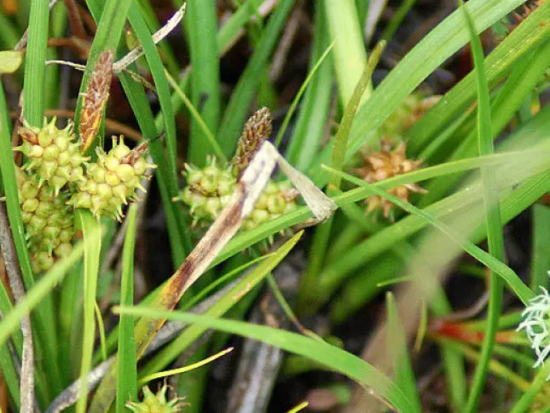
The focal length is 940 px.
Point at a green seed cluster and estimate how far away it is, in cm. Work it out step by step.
Pixel: (71, 187)
Opposite edges: (25, 228), (122, 139)
Size in the image = sqrt((122 - 25)**2 + (228 - 139)**2) = 132 px
Real size ~ 1.2 cm
Depth = focal length * real size / size in the image = 940 * 1.2 / 132 = 8.5 cm
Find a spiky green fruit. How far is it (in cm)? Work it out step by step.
Pixel: (222, 191)
Opposite edges: (183, 189), (296, 205)
Size in the image = sqrt((296 - 183)**2 + (205 - 189)**2) = 114 px
Real size ~ 1.2 cm
Depth = focal length * real size / size in the image = 940 * 1.2 / 114 = 9.9 cm
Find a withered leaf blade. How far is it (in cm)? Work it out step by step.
Pixel: (212, 240)
Opposite edges: (137, 356), (275, 149)
Size in the image = sqrt((275 - 137)**2 + (356 - 149)**2) = 249 px
Real size ~ 2.4 cm
Depth = focal length * real size / size in the image = 940 * 2.4 / 249 = 9.1 cm
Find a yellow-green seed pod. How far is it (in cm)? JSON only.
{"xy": [44, 222], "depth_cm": 9.3}
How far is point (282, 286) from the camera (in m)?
0.117
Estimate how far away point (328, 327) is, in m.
0.120
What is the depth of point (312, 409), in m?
0.119
